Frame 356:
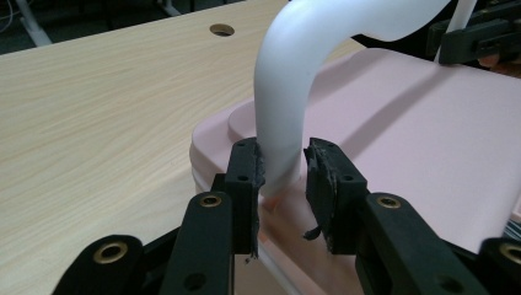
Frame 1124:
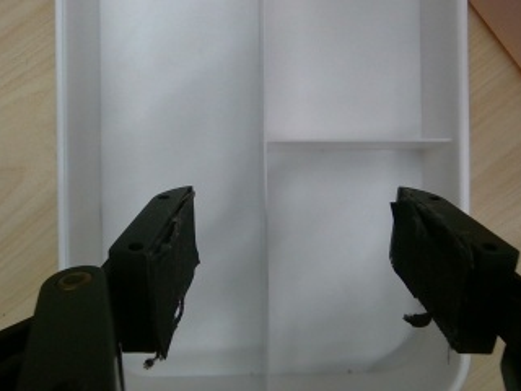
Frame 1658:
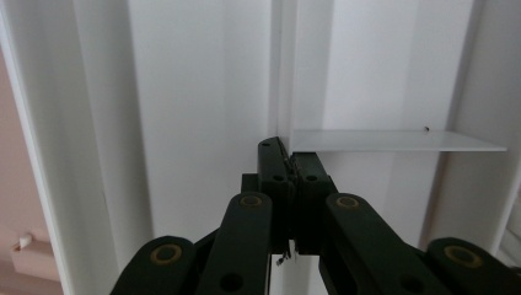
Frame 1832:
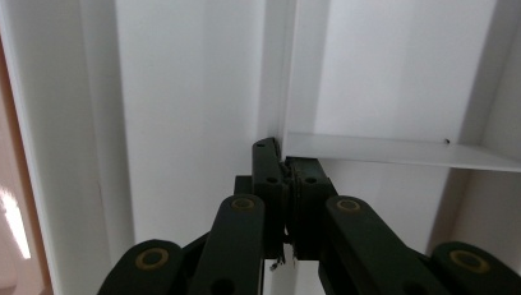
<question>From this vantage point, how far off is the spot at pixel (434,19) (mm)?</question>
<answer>145 mm.</answer>
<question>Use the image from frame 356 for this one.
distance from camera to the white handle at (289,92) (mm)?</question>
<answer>87 mm.</answer>
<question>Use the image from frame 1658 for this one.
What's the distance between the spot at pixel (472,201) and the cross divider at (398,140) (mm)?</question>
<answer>63 mm.</answer>
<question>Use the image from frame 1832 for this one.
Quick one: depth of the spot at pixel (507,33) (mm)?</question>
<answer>147 mm.</answer>
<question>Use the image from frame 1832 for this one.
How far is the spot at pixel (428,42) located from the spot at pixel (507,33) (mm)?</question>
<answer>41 mm.</answer>
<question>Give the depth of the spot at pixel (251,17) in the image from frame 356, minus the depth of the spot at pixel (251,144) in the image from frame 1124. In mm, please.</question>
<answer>420 mm.</answer>
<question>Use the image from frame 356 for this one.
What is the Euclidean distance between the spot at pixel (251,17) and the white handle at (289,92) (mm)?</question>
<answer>564 mm.</answer>
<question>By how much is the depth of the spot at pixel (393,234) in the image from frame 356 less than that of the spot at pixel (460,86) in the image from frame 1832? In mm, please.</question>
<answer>93 mm.</answer>
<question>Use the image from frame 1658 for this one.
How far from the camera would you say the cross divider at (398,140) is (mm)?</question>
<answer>144 mm.</answer>
